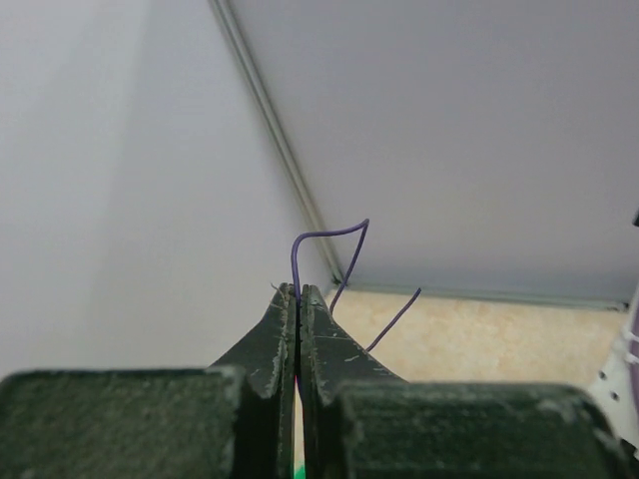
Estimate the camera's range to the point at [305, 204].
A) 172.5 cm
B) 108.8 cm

B

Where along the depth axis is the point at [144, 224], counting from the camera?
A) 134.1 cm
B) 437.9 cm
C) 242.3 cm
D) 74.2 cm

D

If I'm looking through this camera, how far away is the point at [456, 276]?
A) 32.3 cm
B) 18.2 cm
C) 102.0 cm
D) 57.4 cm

C

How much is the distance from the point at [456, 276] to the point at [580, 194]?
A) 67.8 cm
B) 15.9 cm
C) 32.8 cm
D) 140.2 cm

C

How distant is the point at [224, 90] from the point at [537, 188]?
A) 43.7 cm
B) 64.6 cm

B

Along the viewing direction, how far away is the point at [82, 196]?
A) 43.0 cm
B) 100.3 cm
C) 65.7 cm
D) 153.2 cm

C

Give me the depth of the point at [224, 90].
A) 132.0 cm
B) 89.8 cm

B

